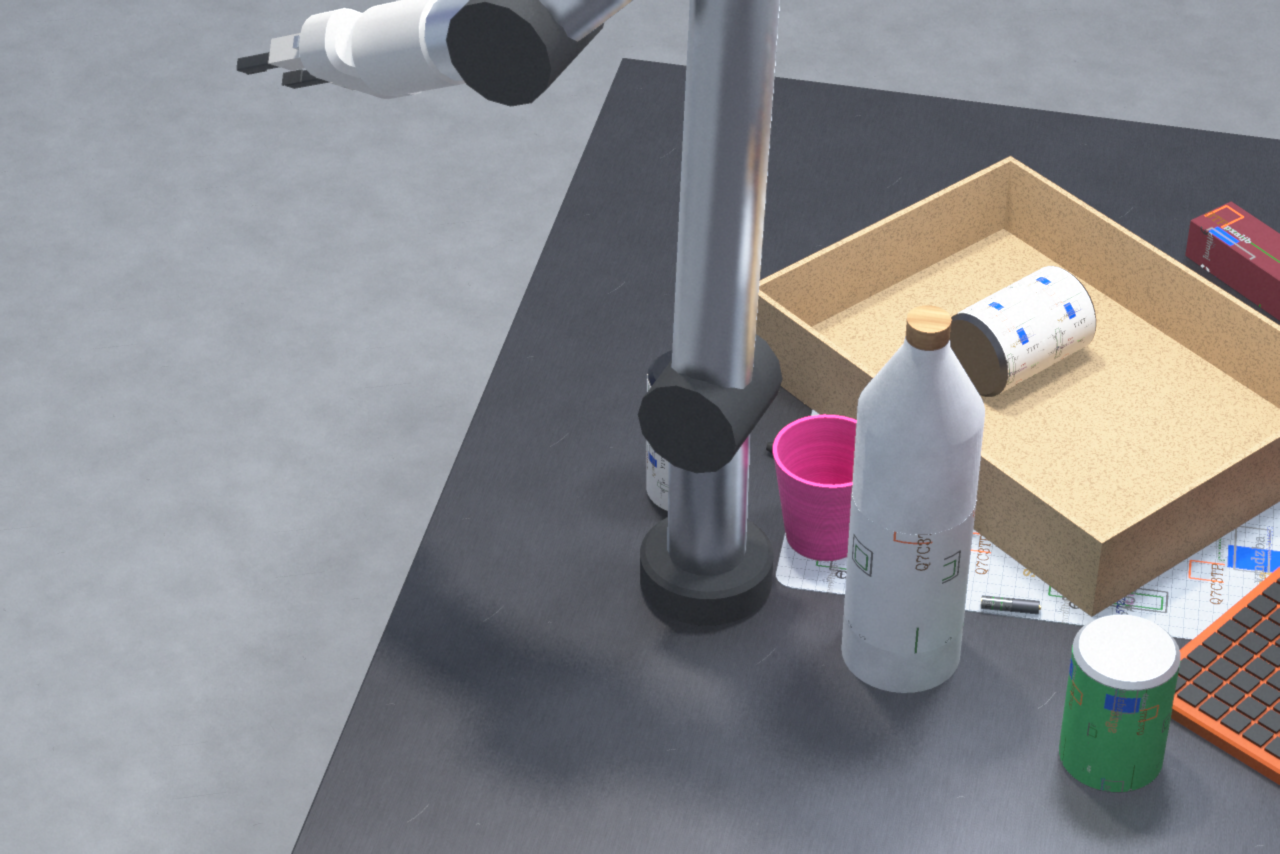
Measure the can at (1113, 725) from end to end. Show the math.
True size ≈ 12.6 cm
Edges: (1103, 791), (1132, 616)
Size in the image = √((1132 - 1103)² + (791 - 616)²) = 177 px
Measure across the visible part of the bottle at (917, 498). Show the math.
True size ≈ 8.6 cm
Edges: (852, 492), (975, 505)
Size in the image = √((975 - 852)² + (505 - 492)²) = 124 px
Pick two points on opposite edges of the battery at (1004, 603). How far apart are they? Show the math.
True size ≈ 4.4 cm
Edges: (981, 601), (1040, 607)
Size in the image = √((1040 - 981)² + (607 - 601)²) = 59 px
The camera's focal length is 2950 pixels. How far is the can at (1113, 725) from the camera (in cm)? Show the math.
Distance from the camera = focal length · true size / size in the image = 2950 · 12.6 / 177 = 210.0 cm
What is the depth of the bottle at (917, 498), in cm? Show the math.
Distance from the camera = focal length · true size / size in the image = 2950 · 8.6 / 124 = 204.6 cm
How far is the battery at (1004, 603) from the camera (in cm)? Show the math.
Distance from the camera = focal length · true size / size in the image = 2950 · 4.4 / 59 = 220.0 cm
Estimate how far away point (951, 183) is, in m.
2.654
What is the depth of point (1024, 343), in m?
2.376
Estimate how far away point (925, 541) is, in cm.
206.2
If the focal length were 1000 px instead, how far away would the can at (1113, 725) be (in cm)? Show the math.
Distance from the camera = focal length · true size / size in the image = 1000 · 12.6 / 177 = 71.2 cm
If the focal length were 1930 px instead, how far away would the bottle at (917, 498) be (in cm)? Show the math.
Distance from the camera = focal length · true size / size in the image = 1930 · 8.6 / 124 = 133.9 cm
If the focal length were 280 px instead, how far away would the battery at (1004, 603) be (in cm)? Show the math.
Distance from the camera = focal length · true size / size in the image = 280 · 4.4 / 59 = 20.9 cm
